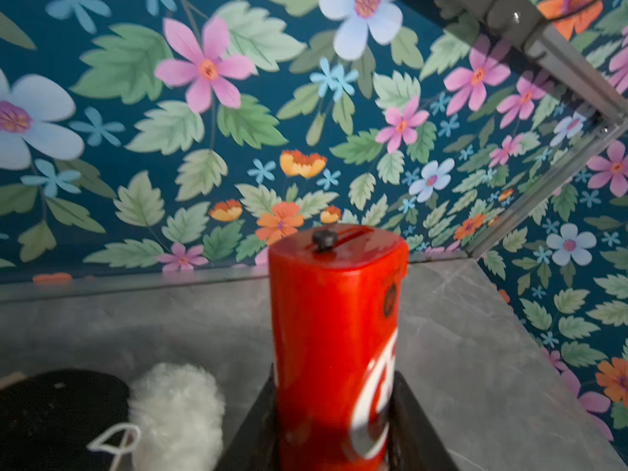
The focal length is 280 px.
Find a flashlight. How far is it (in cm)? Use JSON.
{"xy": [333, 322], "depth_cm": 6.1}
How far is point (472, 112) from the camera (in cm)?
39.5
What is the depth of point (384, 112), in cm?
33.7
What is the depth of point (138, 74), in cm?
22.1
